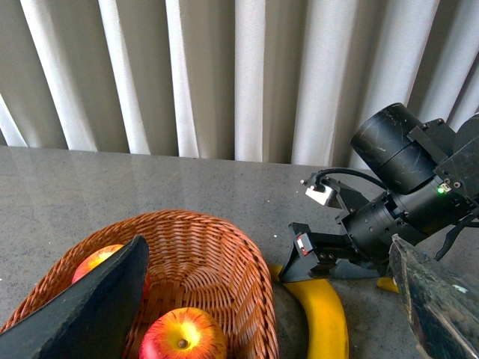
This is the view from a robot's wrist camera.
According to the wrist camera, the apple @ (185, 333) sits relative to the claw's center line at 16.1 centimeters down.
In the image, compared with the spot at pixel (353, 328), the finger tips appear higher.
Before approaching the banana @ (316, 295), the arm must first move 7.8 centimeters right and 20.4 centimeters down.
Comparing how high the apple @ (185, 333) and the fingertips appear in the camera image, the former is lower.
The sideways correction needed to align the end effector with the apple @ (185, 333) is 5.3 centimeters left.
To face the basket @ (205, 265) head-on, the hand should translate 5.3 centimeters left and 22.0 centimeters down.
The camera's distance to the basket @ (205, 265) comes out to 39.2 centimeters.
